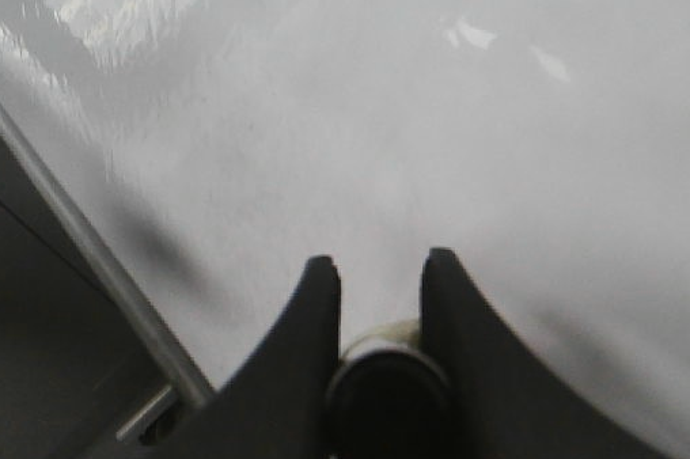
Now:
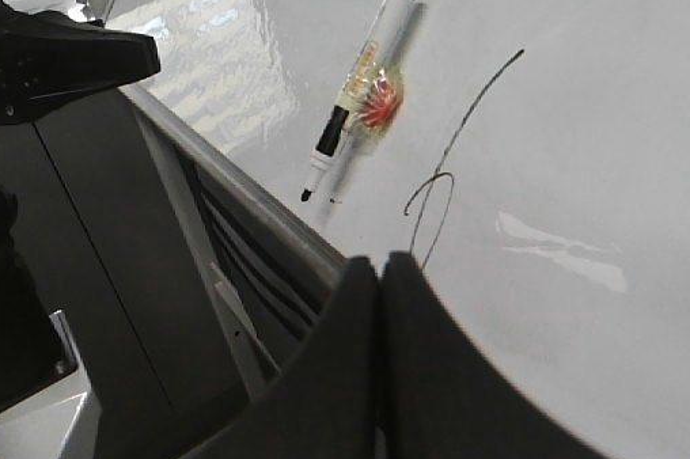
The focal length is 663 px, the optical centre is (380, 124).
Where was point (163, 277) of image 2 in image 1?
hidden
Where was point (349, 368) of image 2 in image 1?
on the gripper
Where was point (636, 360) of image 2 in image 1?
out of view
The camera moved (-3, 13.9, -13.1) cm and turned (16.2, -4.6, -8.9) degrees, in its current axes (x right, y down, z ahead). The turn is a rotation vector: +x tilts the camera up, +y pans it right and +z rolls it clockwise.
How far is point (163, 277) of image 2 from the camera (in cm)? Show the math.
Same point in image 1: hidden, so can't triangulate
Depth by eye ≈ 118.6 cm
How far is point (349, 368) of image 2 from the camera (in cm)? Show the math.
Same point in image 1: it moves with the camera, so can't triangulate
Depth by eye ≈ 7.7 cm
